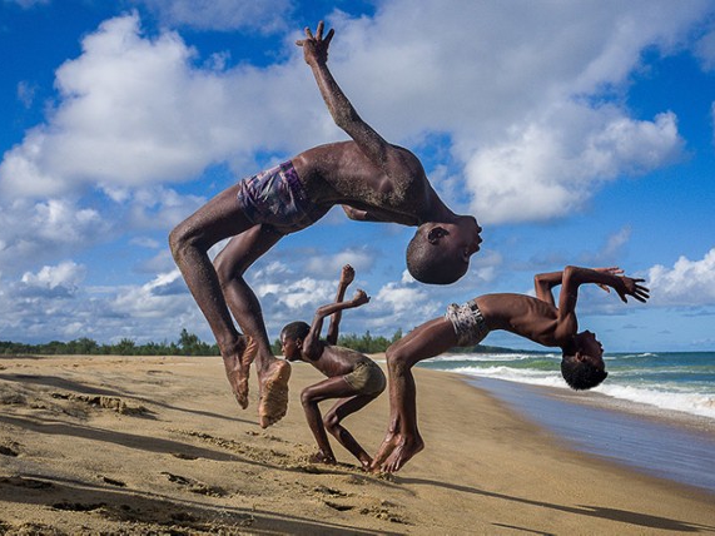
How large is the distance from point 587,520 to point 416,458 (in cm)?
256

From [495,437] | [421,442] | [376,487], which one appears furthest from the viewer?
[495,437]

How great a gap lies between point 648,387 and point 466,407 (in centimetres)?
1167

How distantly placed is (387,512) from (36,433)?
3251 mm

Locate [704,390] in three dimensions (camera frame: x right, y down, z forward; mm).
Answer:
(11142, 3921, 24384)

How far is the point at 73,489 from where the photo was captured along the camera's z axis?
16.5ft

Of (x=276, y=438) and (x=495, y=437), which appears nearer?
(x=276, y=438)

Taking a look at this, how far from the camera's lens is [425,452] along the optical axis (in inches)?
373

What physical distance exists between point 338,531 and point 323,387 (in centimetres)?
286

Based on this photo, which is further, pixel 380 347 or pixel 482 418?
pixel 380 347

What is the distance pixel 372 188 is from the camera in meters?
3.60

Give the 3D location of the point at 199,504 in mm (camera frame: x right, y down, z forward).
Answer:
(-1055, 1579, 5154)

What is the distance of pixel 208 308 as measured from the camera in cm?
380

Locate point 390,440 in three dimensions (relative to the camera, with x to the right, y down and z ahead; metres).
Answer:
(0.20, 1.04, 4.61)

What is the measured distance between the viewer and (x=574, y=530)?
6348 millimetres

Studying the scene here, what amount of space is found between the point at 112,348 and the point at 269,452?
33096 millimetres

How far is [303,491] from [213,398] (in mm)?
6447

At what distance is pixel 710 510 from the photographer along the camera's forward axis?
301 inches

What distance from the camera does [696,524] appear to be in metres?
7.03

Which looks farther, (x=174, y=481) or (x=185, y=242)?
(x=174, y=481)

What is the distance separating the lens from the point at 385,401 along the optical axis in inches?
657

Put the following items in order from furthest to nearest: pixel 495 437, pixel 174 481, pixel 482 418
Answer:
pixel 482 418 → pixel 495 437 → pixel 174 481

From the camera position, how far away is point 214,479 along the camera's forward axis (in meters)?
6.01
